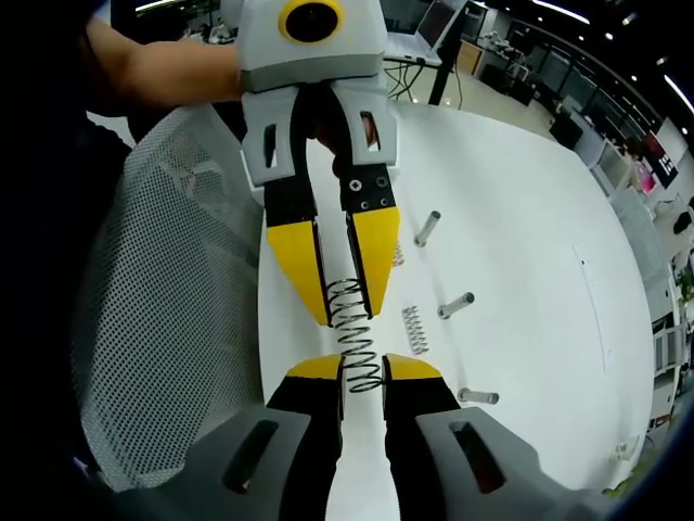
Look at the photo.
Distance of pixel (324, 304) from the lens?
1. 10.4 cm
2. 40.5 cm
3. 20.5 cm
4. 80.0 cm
1. 10.4 cm
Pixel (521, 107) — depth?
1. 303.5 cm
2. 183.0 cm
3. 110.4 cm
1. 303.5 cm
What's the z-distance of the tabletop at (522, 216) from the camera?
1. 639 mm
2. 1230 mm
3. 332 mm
3. 332 mm
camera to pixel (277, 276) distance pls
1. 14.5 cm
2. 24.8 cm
2. 24.8 cm
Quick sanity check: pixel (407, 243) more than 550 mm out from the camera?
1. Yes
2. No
2. No
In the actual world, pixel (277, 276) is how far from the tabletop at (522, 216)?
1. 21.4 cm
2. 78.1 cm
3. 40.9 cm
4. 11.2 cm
3. 40.9 cm
